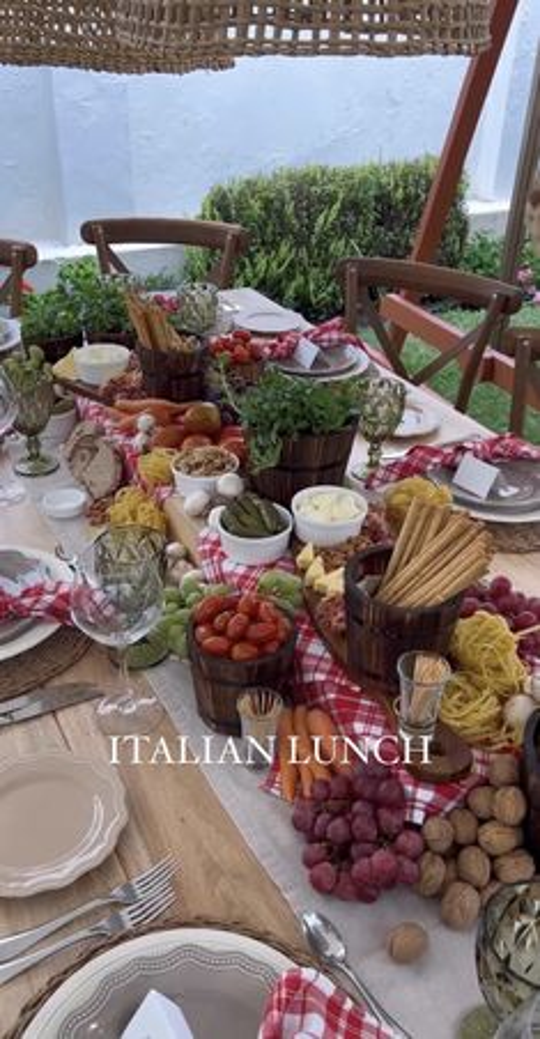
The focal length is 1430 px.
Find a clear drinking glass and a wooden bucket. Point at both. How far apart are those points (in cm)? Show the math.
Clear drinking glass: at (118, 626), depth ≈ 141.3 cm
Wooden bucket: at (389, 624), depth ≈ 134.9 cm
Gap in the image plane ≈ 26.2 cm
Depth gap = 141.3 - 134.9 = 6.4 cm
Total distance = √(gap in the image plane² + depth gap²) = √(26.2² + 6.4²) = 27.0 cm
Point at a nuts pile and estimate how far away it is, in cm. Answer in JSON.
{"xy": [476, 847], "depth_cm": 124.4}
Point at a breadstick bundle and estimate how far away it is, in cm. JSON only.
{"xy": [435, 557], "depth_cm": 138.6}
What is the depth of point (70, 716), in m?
1.438
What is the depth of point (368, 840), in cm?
123.1
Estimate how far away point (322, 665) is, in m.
1.440
